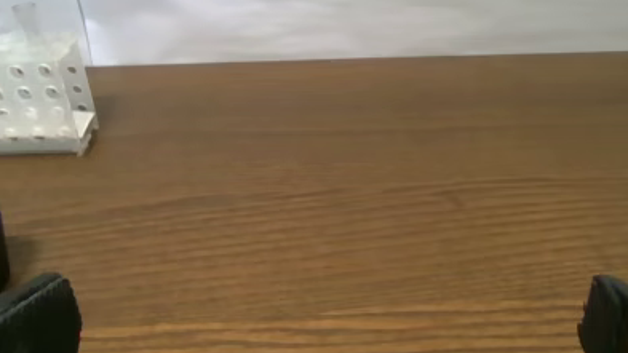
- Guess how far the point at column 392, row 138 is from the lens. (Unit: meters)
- 0.481 m.
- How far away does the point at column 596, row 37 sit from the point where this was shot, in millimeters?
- 639 mm.
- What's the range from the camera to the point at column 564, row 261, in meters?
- 0.351 m.
